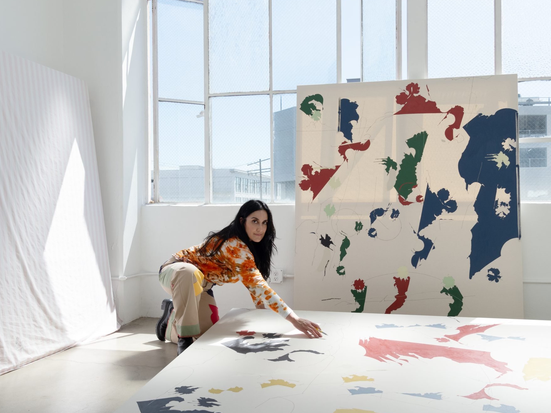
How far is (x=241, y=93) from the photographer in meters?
3.89

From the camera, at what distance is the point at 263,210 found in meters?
2.49

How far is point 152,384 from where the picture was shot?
1.65 metres

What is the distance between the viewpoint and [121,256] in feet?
12.1

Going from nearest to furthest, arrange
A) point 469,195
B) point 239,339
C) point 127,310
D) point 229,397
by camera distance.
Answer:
point 229,397 → point 239,339 → point 469,195 → point 127,310

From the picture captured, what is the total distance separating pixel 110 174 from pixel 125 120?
1.43 ft

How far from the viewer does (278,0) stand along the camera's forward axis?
151 inches

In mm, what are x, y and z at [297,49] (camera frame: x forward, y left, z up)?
(3785, -174, 1242)

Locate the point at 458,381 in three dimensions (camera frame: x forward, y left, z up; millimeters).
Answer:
(1636, -646, -617)

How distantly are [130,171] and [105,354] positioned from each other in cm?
145

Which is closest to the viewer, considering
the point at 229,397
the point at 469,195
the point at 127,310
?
the point at 229,397

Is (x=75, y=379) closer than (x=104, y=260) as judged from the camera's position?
Yes

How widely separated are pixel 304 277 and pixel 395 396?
5.82 ft

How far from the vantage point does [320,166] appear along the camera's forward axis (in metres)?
3.34

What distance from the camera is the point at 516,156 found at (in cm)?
306

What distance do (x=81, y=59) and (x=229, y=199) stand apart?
5.24 ft

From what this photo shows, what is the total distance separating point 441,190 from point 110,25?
2770 millimetres

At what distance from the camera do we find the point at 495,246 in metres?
3.04

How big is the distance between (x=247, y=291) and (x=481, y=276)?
163cm

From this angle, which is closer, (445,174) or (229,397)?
(229,397)

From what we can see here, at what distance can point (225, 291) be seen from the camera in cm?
374

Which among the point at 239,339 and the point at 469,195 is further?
the point at 469,195

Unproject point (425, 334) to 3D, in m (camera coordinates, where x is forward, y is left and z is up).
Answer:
(2.23, -0.72, -0.61)
